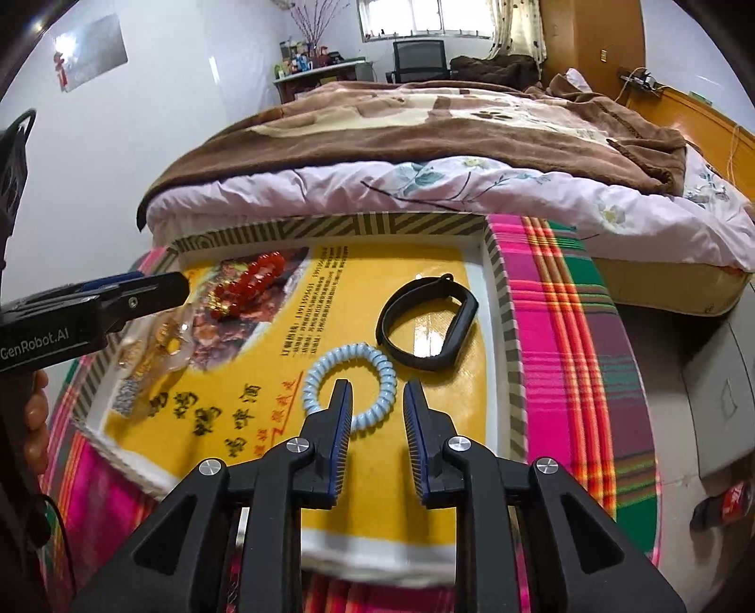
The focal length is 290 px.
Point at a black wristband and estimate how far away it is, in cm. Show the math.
Pixel: (420, 290)
Edges: (387, 302), (466, 336)
Span in pixels = sqrt((466 - 387)**2 + (336 - 302)**2) = 86 px
Actual span ~ 5.2 cm
Depth = focal length * actual span / span in pixels = 290 * 5.2 / 86 = 17.5 cm
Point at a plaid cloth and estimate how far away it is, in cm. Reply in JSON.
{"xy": [585, 418], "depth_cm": 13.0}
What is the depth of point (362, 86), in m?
1.28
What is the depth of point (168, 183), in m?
0.57
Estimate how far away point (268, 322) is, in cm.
20.5
